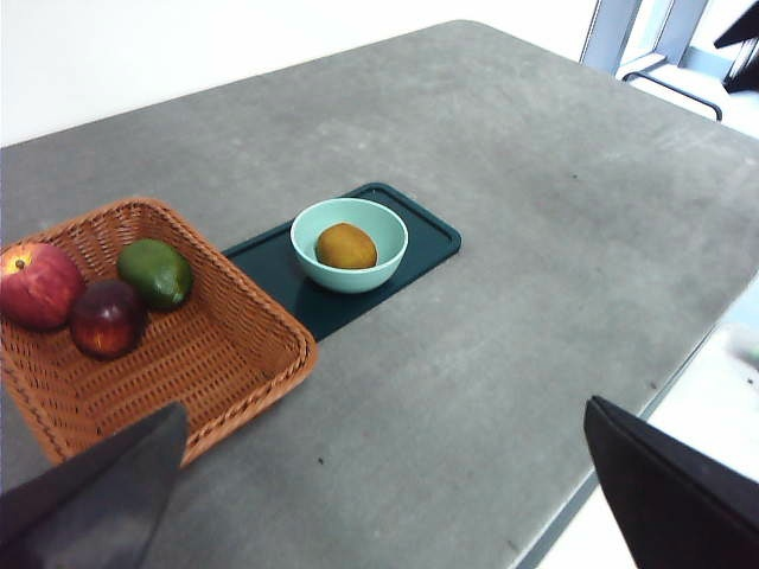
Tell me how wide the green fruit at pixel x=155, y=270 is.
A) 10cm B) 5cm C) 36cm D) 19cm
B
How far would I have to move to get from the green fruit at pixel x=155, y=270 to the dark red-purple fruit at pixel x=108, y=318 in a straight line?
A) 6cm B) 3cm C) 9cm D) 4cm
A
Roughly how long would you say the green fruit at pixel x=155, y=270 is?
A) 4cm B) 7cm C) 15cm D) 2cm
B
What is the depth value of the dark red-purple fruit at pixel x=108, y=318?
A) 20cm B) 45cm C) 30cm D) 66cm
B
